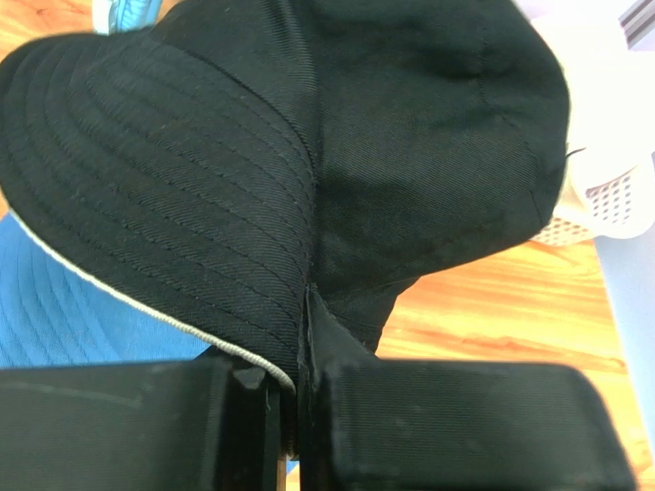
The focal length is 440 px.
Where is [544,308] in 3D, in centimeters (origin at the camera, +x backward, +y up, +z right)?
(-49.9, -6.9, 23.7)

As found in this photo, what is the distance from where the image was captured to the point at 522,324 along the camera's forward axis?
18.88 inches

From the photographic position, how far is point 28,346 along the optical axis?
6.92 inches

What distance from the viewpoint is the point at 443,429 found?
32 millimetres

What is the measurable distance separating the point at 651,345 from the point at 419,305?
280 millimetres

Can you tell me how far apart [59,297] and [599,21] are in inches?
24.18

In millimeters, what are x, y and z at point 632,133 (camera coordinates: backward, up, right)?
(-524, 129, 348)

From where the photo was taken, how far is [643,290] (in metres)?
0.534

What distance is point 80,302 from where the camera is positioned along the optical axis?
7.32 inches

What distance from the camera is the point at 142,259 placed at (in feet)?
0.270

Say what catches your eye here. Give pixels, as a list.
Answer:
- black hat (205,204)

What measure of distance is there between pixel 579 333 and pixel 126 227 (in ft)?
1.746

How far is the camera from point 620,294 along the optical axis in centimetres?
55.1

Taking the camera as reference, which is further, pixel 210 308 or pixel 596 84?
pixel 596 84

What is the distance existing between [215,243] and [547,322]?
1.603ft

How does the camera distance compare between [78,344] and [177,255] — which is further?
[78,344]

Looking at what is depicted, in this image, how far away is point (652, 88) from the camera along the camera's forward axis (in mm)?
533

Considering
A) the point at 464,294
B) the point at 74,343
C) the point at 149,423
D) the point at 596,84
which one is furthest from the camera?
the point at 596,84
